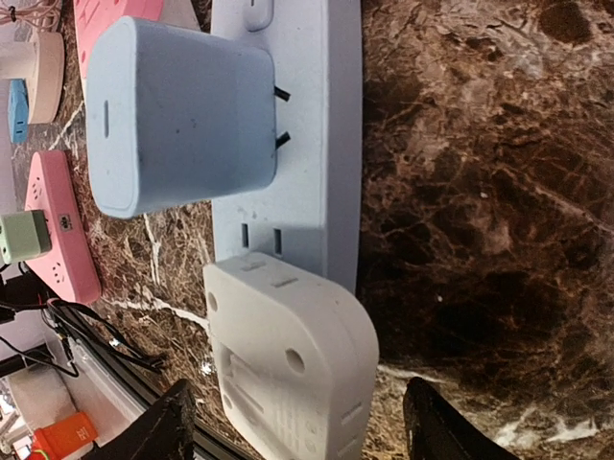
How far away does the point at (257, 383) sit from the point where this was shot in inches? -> 3 inches
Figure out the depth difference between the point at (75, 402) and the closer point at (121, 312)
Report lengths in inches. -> 15 inches
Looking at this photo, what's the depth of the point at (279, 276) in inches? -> 3 inches
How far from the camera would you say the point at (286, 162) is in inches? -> 3 inches
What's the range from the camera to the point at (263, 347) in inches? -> 3 inches
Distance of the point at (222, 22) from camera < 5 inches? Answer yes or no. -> Yes
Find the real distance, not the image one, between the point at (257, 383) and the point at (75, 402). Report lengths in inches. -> 34 inches
